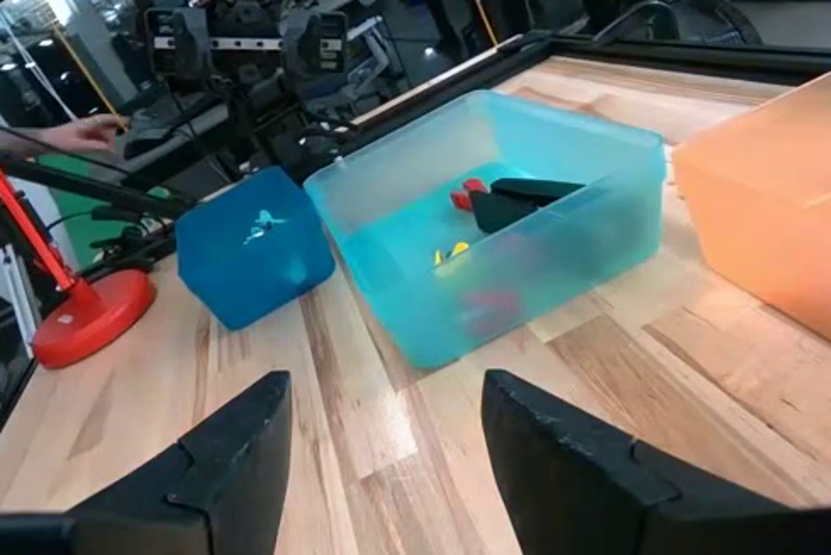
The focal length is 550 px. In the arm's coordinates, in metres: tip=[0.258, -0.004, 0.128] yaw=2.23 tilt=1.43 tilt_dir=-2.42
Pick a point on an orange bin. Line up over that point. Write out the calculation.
Orange bin: pixel (775, 170)
Spot straight below the gripper: below the picture
Gap right in the picture ≈ 0.198 m
Gap up in the picture ≈ 0.205 m
Picture right, in the arm's axes = (cos(yaw), sin(yaw)) = (cos(2.23), sin(2.23)) = (-0.612, 0.790)
Picture up, in the arm's axes = (-sin(yaw), cos(yaw)) = (-0.790, -0.612)
Move = gap right · picture right + gap up · picture up = 0.198 · (-0.612, 0.790) + 0.205 · (-0.790, -0.612) = (-0.283, 0.031) m
New position = tip + move = (0.258, -0.004) + (-0.283, 0.031) = (-0.025, 0.027) m
Distance to move = √((-0.283)² + 0.031²) = 0.285 m
Already lined up (within 0.02 m)? 0.285 ≥ 0.02, so no
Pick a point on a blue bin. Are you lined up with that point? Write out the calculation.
Blue bin: pixel (255, 257)
Spot straight below the gripper: below the picture
Gap right in the picture ≈ -0.125 m
Gap up in the picture ≈ 0.326 m
Picture right, in the arm's axes = (cos(yaw), sin(yaw)) = (cos(2.23), sin(2.23)) = (-0.612, 0.790)
Picture up, in the arm's axes = (-sin(yaw), cos(yaw)) = (-0.790, -0.612)
Move = gap right · picture right + gap up · picture up = -0.125 · (-0.612, 0.790) + 0.326 · (-0.790, -0.612) = (-0.181, -0.298) m
New position = tip + move = (0.258, -0.004) + (-0.181, -0.298) = (0.077, -0.302) m
Distance to move = √((-0.181)² + (-0.298)²) = 0.349 m
Lined up (within 0.02 m)? 0.349 ≥ 0.02, so no
